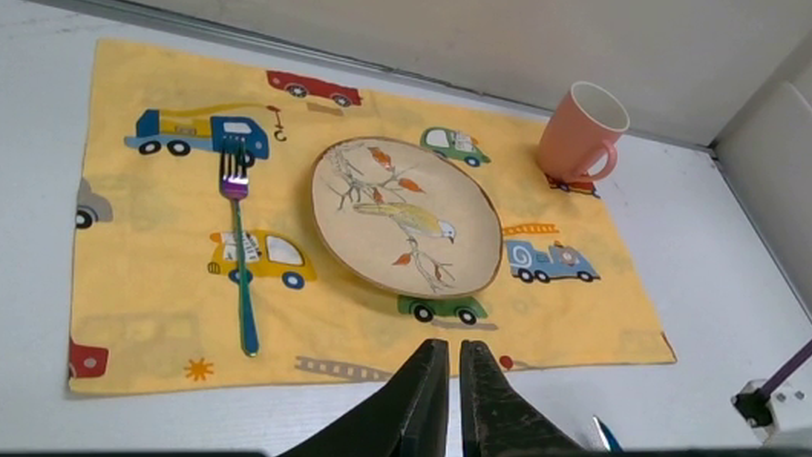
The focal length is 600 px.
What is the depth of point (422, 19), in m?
0.715
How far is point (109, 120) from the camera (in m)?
0.510
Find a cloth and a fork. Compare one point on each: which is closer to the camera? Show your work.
Cloth: pixel (155, 295), depth ≈ 43.9 cm
Fork: pixel (233, 169), depth ≈ 53.4 cm
Depths: 43.9 < 53.4
Closer to the camera: cloth
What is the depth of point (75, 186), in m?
0.462
